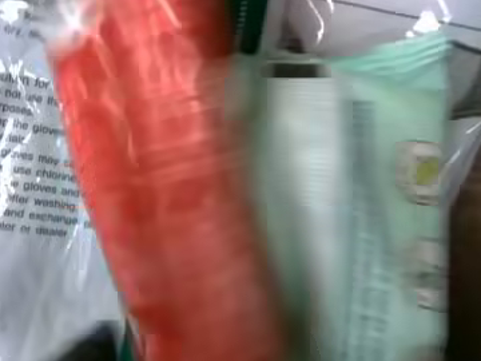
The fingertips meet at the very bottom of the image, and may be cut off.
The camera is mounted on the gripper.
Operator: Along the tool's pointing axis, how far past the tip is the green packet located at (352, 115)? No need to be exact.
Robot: ~1cm
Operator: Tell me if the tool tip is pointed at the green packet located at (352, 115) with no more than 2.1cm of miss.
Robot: no
